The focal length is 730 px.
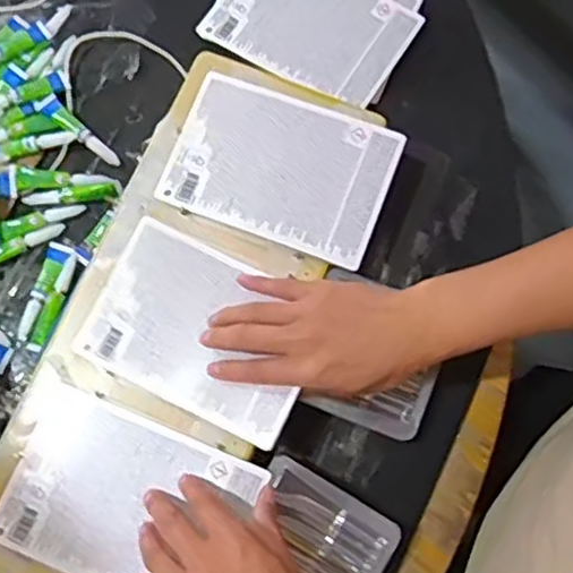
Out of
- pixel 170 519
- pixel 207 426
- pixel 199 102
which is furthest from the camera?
pixel 199 102

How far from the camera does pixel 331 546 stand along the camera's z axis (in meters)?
0.526

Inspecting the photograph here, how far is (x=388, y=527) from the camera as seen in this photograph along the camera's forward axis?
521 mm

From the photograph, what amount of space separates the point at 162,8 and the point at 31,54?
12.2cm

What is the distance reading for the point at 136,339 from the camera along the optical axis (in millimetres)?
549

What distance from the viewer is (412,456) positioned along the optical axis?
56.8cm

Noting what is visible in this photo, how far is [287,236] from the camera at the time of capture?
55.9 centimetres

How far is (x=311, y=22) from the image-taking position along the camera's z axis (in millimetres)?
638

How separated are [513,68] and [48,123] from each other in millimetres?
1055

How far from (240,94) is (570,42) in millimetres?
1124

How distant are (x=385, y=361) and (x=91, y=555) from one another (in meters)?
0.243

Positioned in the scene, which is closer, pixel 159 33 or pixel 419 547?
pixel 419 547

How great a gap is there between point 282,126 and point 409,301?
181mm

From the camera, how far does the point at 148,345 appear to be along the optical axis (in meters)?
0.548

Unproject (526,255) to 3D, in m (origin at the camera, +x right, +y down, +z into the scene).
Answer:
(0.156, -0.020, 0.477)

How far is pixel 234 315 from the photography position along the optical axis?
518 millimetres

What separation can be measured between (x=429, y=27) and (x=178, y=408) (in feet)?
1.265

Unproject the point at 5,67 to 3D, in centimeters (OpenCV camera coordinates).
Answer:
(-24.1, -18.8, 62.8)

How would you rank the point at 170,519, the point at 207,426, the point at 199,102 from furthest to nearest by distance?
the point at 199,102 → the point at 207,426 → the point at 170,519

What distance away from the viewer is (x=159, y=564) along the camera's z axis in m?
0.465

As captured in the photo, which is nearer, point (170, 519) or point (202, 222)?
point (170, 519)

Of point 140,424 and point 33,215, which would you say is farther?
point 33,215

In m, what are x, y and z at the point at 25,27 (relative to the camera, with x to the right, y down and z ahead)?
(-0.233, -0.231, 0.652)
